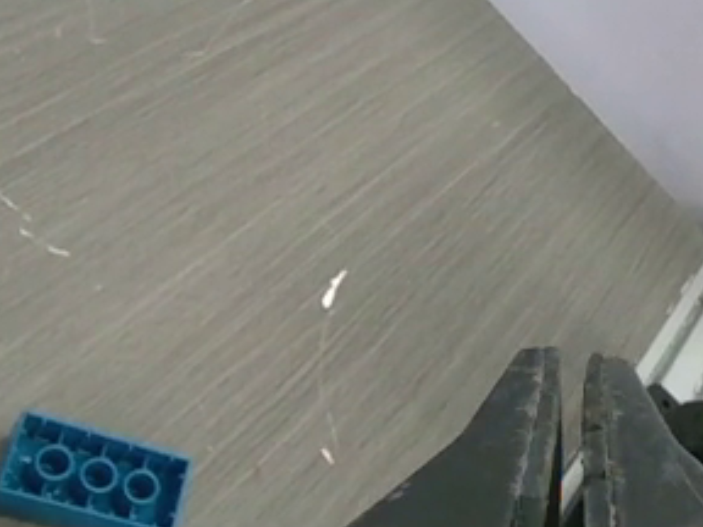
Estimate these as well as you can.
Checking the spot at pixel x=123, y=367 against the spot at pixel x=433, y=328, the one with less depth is the spot at pixel x=123, y=367.
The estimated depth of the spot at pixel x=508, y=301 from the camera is 594 millimeters.
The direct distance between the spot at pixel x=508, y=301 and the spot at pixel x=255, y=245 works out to 150 millimeters.
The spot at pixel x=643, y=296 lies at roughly 655 millimeters from the camera.
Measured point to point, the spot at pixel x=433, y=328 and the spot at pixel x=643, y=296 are 172 millimeters apart.
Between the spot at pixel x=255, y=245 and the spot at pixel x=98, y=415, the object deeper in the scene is the spot at pixel x=255, y=245.
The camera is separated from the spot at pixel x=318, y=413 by 499 millimeters.
